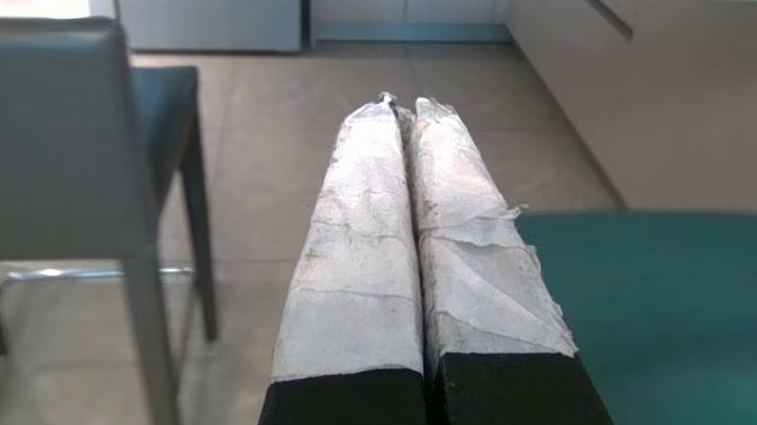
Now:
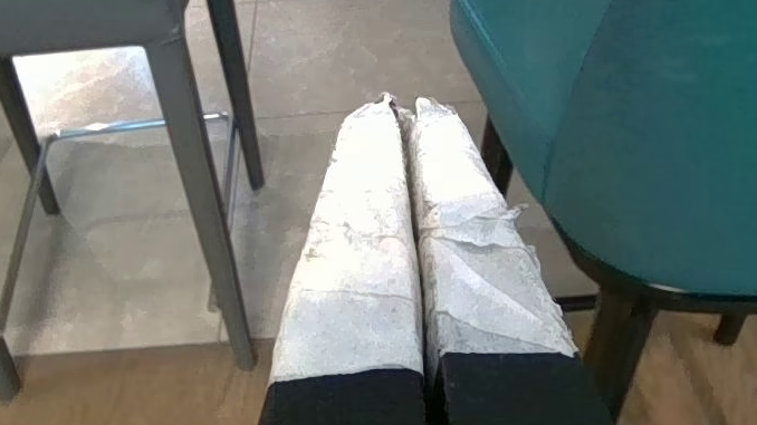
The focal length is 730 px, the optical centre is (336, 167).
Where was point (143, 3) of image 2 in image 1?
[121, 226]
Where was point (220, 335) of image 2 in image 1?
out of view
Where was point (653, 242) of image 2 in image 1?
out of view
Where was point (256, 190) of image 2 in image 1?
[210, 343]
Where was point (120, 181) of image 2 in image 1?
[73, 321]
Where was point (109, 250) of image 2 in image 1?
[56, 401]
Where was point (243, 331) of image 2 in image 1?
out of view
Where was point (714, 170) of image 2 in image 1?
out of view
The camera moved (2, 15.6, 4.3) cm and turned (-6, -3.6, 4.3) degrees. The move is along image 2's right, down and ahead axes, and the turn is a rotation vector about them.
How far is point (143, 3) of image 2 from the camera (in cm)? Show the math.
Same point in image 1: (121, 226)
Lens distortion: small
With the camera's turn undone = (121, 226) rotated by (6, 3.6, -4.3) degrees = (173, 163)
Disparity in y = 163 - 3 = 160 px
Pixels from centre = 163 - 167 = -4 px
Depth = (focal length * move down - pixels from centre * move ahead) / disparity = (730 * 15.6 - (-4) * 4.3) / 160 = (11388 - (-17.2)) / 160 = 11405.2 / 160 = 71.3 cm
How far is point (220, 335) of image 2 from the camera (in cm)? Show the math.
Same point in image 1: out of view, so can't triangulate
Estimated depth ≈ 110.1 cm
